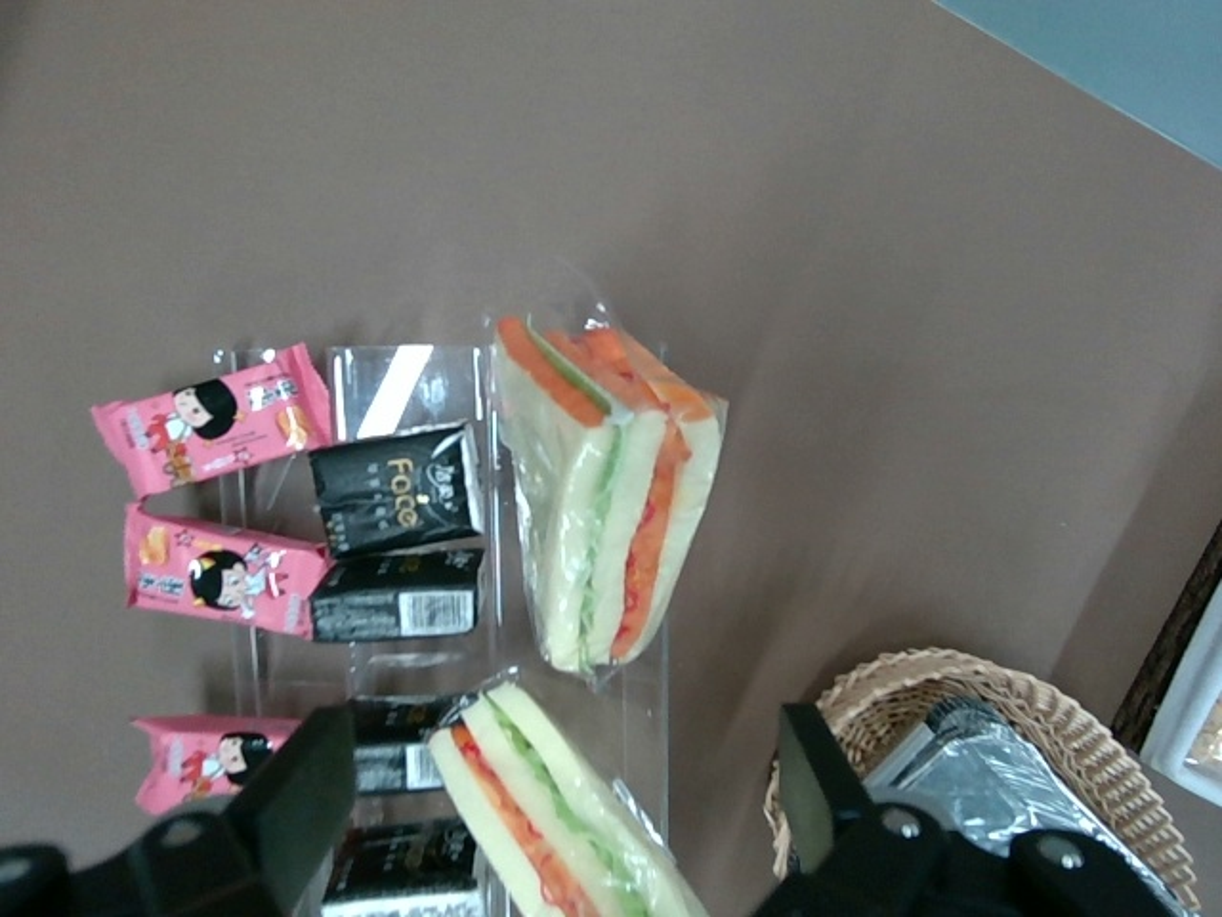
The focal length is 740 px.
Prompt: what's the real distance the sandwich at x=608, y=501 to the foil pack at x=993, y=765
[A] 614mm
[B] 338mm
Response: [B]

Prompt: How far into the scene is the foil pack, counting from the camera?
[A] 214mm
[B] 54mm
[C] 108mm
[D] 424mm
Response: [D]

Prompt: What's the real length of the sandwich, longest dimension?
[A] 72mm
[B] 143mm
Response: [B]

